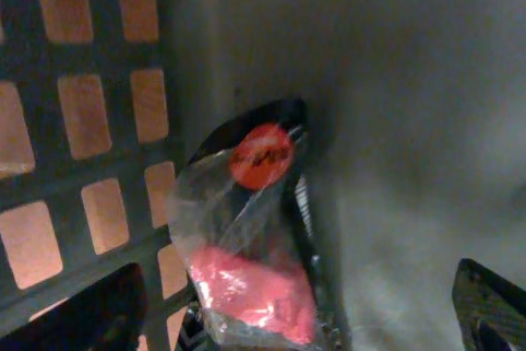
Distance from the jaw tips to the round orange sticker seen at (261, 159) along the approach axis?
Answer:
1.0in
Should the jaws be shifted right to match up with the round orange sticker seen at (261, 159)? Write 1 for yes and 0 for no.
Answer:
0
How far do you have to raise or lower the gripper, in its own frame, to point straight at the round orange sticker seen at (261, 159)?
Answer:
0.9in up
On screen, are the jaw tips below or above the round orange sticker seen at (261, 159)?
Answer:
below
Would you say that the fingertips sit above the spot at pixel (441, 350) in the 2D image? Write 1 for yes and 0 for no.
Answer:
1
